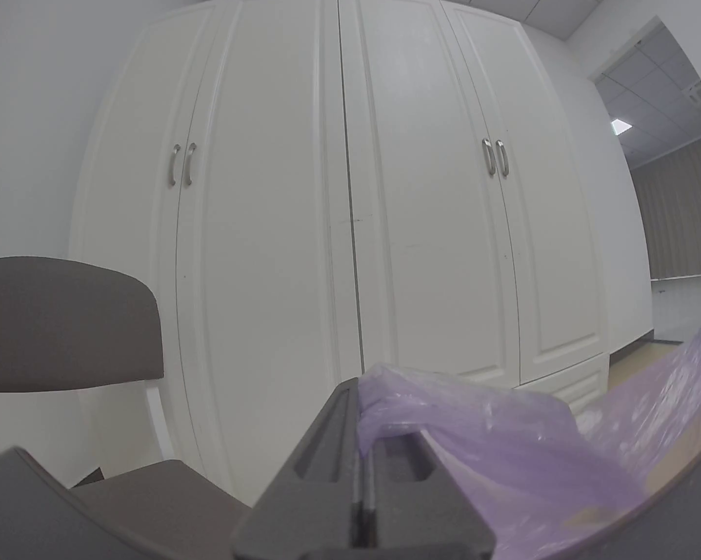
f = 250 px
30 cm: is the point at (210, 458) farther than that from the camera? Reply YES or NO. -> YES.
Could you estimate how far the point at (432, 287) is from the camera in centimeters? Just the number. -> 54.3
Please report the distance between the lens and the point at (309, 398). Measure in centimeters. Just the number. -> 51.7
